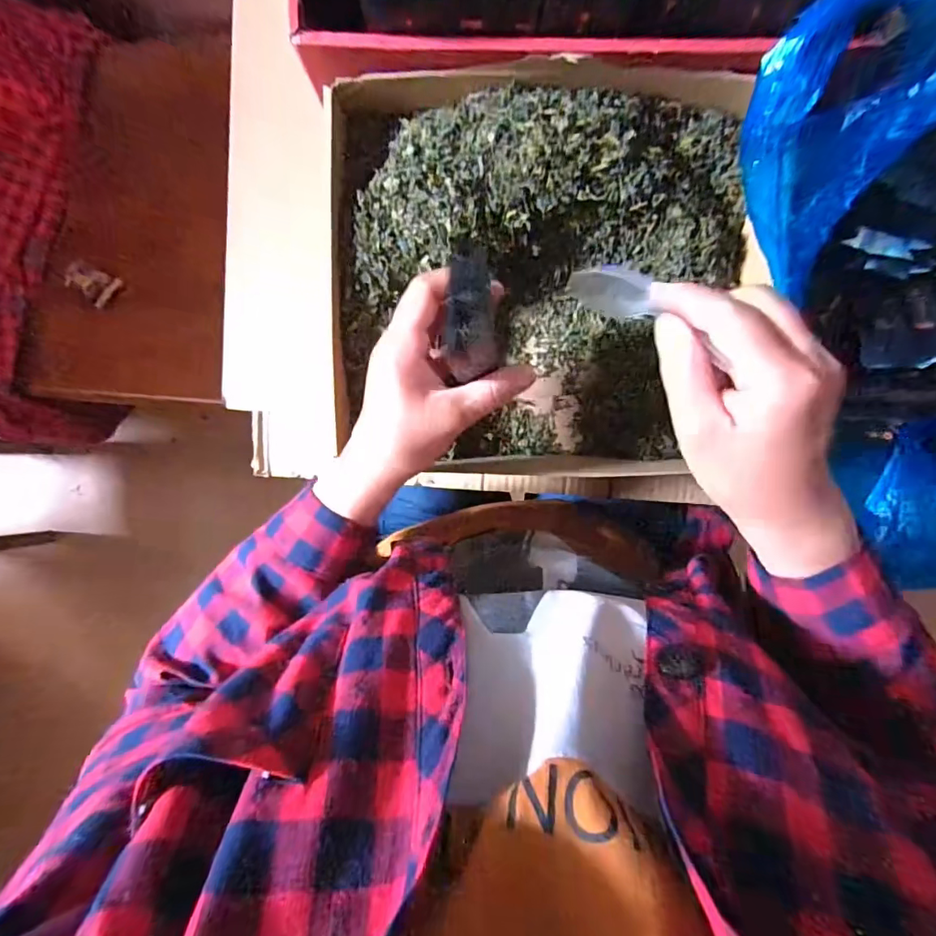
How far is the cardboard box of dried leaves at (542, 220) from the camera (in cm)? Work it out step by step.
Edges: (554, 59), (554, 489)
True size ≈ 33.7 cm
Apparent size = 489 - 59 = 430 px
Focal length ≈ 500 px
Depth = focal length * true size / apparent size = 500 * 33.7 / 430 = 39.2 cm
